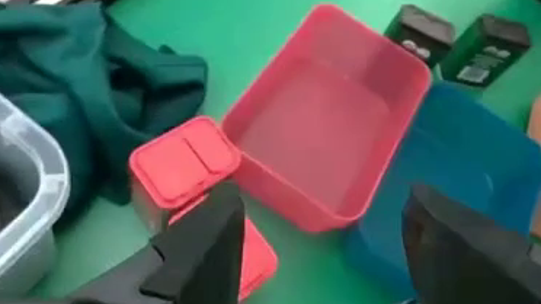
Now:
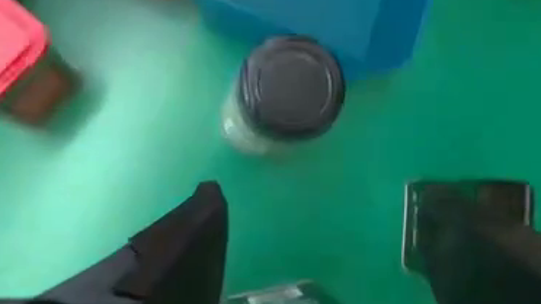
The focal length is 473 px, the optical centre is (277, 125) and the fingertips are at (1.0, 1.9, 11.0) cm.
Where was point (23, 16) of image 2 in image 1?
[268, 249]
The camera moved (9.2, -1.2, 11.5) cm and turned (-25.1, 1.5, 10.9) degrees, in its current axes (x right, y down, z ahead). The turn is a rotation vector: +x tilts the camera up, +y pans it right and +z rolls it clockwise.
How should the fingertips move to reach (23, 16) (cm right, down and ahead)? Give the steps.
Match in image 1: (268, 249)
Lens distortion: small
With the camera's turn undone = (268, 249) rotated by (25.1, -1.5, -10.9) degrees = (259, 40)
Parallax in x = 259 - 23 = 236 px
Pixels from centre = 259 - 277 = -18 px
Depth = (focal length · move right - pixels from centre · move ahead) / parallax = (473 · 9.2 - (-18) · 11.5) / 236 = (4351.6 - (-207)) / 236 = 4558.6 / 236 = 19.3 cm
Right of the camera = (x - centre x) · depth / focal length = (23 - 277) · 19.3 / 473 = -10.4 cm
Down from the camera = (y - centre y) · depth / focal length = (16 - 125) · 19.3 / 473 = -4.4 cm
From the fingertips = (right, down, depth) - fingertips = (-10.4, -4.4, 19.3) - (1.0, 1.9, 11.0) = (-11.4, -6.3, 8.3) cm
Between the fingers? no
